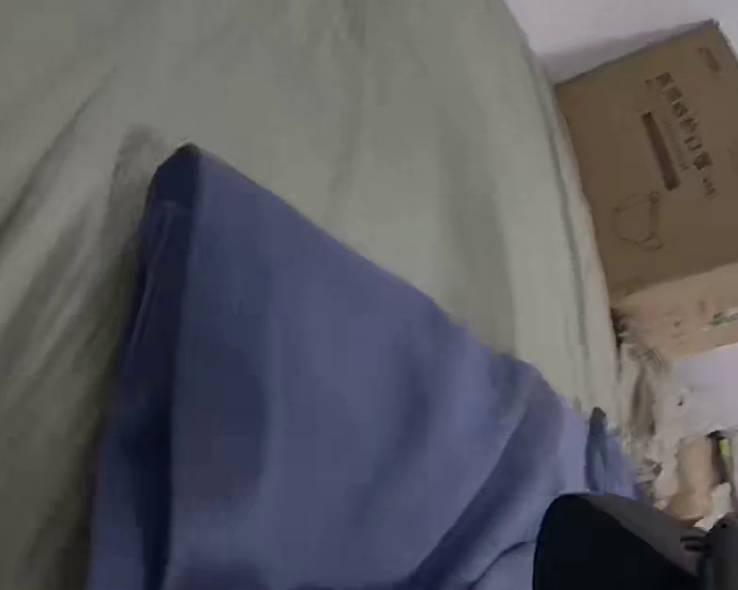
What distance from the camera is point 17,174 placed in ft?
0.30

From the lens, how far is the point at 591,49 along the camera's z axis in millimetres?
1184

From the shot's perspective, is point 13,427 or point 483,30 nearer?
point 13,427

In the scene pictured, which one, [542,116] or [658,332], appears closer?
[542,116]

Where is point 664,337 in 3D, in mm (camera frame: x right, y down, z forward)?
(731, 110, 1217)

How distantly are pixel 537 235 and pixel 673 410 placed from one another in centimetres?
69.5

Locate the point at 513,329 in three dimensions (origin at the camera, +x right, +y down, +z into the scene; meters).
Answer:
(0.102, 0.025, 0.374)

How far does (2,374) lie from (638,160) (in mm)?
1273

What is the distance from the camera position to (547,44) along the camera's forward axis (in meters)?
1.17

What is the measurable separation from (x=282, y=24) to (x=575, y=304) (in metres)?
0.54

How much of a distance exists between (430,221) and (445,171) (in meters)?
0.06

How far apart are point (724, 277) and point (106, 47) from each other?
1.15 m

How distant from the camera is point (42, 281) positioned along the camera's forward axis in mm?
94

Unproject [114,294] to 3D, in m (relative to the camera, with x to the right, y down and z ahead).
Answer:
(-0.056, 0.000, 0.111)

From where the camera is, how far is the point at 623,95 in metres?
1.18

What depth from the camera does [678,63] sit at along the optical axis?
1.11 meters

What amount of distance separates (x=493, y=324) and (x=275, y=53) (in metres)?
0.21

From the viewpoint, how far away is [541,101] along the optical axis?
92.0cm

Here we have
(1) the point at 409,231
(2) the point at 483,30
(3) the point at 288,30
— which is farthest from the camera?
(2) the point at 483,30

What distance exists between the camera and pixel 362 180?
22.8cm

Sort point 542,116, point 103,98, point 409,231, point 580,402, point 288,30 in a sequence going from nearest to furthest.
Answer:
point 103,98
point 288,30
point 409,231
point 580,402
point 542,116

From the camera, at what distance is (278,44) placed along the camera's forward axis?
0.20 meters

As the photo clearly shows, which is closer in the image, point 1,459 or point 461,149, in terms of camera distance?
point 1,459
